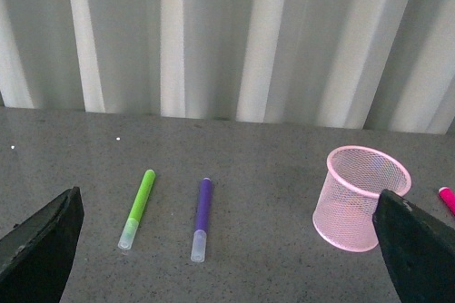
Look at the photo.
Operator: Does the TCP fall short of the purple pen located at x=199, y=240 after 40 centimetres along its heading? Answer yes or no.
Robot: No.
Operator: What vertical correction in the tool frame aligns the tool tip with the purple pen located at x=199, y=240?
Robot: 10.2 inches down.
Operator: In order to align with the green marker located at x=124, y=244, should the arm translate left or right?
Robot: Left.
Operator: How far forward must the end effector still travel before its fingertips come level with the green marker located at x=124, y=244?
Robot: 8.7 inches.
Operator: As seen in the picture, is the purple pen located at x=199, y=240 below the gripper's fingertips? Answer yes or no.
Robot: Yes.
